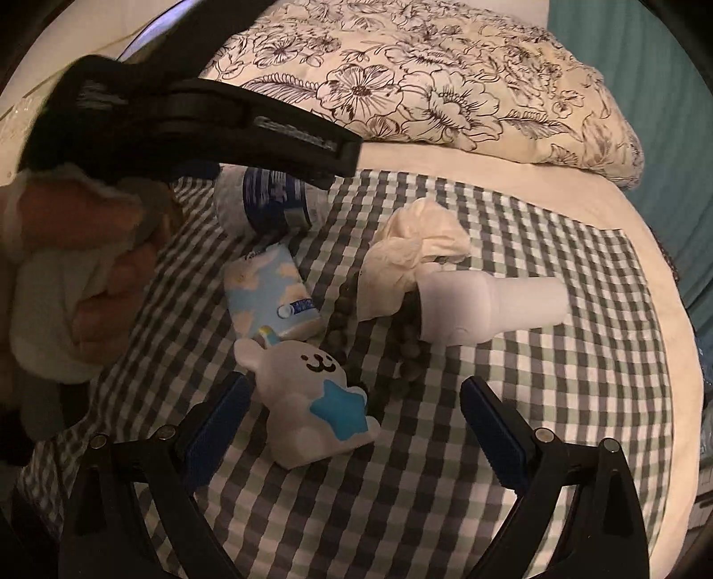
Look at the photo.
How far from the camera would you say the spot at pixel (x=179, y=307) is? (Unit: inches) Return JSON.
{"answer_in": 7.2}
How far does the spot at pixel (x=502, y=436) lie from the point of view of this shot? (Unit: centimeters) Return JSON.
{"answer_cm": 7.3}
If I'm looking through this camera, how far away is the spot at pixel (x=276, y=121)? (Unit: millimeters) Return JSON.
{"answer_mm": 75}
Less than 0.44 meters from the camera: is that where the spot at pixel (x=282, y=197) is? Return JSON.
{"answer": true}
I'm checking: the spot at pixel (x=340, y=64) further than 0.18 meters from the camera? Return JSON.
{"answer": true}
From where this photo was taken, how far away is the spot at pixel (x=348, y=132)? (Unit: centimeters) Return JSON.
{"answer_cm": 9.7}
